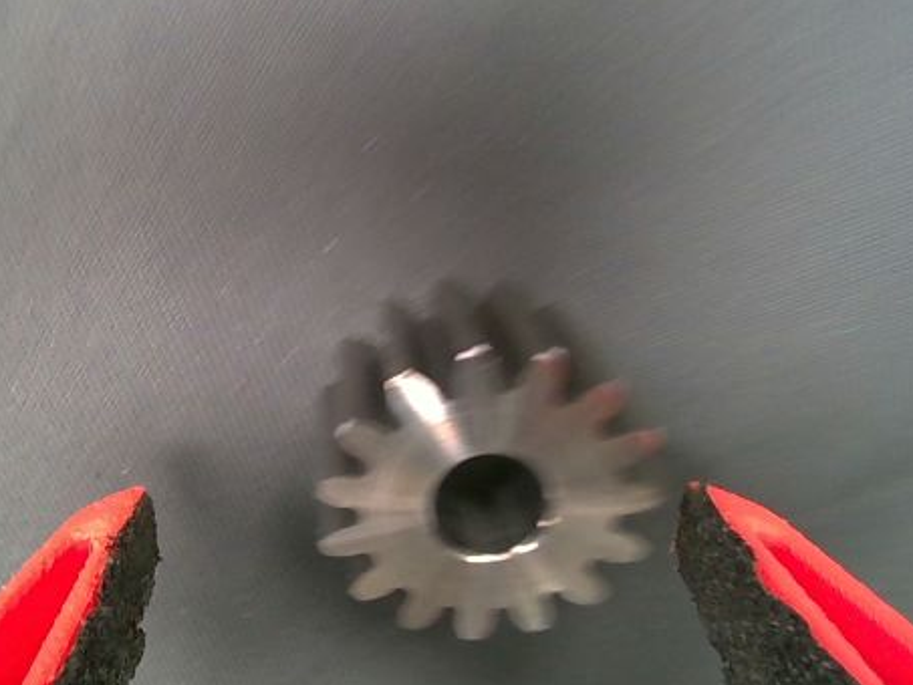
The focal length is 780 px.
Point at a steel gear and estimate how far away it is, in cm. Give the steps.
Location: (486, 490)
Opposite edges: (471, 636), (515, 290)
Span in pixels = sqrt((515 - 471)^2 + (636 - 290)^2) = 349 px
Physical span ≈ 4.8 cm
Distance = focal length * physical span / span in pixels = 780 * 4.8 / 349 = 10.7 cm
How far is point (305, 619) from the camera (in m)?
0.134
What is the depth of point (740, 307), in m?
0.113
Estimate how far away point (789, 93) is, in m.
0.102
